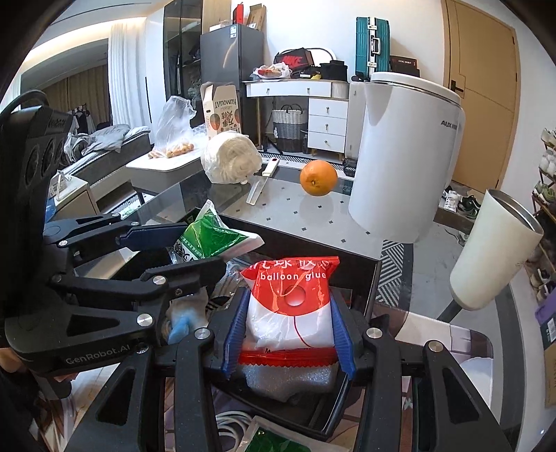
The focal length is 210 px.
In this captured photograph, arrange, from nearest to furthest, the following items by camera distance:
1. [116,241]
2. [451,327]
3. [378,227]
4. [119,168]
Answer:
[116,241] → [451,327] → [378,227] → [119,168]

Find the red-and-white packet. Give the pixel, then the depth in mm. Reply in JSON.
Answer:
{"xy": [290, 306], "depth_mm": 107}

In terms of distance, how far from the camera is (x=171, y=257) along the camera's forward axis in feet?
0.52

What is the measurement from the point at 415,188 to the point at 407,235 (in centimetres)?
7.2

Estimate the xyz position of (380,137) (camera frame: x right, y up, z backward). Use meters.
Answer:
(0.114, 0.128, -0.224)

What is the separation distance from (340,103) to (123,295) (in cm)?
187.9

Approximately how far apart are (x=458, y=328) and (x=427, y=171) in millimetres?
188

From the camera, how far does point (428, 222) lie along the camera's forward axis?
267 mm

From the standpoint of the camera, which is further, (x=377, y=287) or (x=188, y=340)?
(x=377, y=287)

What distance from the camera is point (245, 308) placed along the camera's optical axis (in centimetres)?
10.5

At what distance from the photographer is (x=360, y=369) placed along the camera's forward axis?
0.06 m

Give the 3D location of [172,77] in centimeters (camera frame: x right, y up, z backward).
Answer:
(-149.6, 210.1, -182.9)

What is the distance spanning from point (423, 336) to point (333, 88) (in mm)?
1842

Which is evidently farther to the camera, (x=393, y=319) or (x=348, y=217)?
(x=348, y=217)

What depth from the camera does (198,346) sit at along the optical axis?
6.8 centimetres

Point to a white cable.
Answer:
(233, 422)

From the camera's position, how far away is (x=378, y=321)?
0.408 ft

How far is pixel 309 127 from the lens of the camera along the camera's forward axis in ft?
5.62

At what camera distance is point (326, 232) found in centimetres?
29.4
